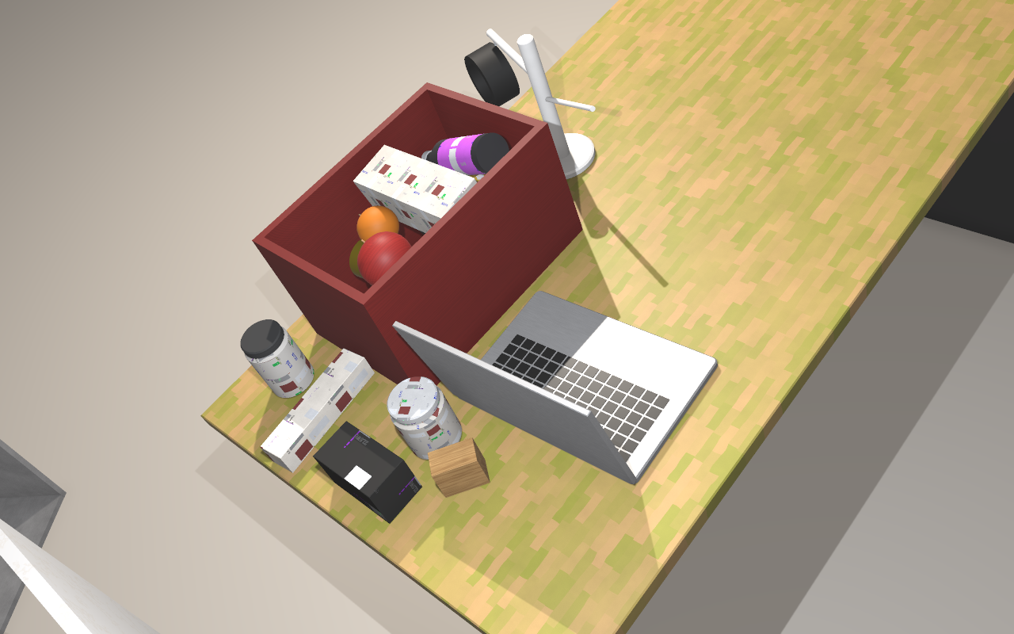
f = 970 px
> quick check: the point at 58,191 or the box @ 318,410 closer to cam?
The box @ 318,410
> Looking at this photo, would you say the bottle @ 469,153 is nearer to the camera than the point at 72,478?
Yes
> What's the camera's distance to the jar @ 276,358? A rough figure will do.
~5 feet
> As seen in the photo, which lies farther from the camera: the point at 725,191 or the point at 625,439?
The point at 725,191
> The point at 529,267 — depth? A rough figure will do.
~5 feet
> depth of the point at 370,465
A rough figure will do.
~4 feet
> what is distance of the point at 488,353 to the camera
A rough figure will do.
~5 feet
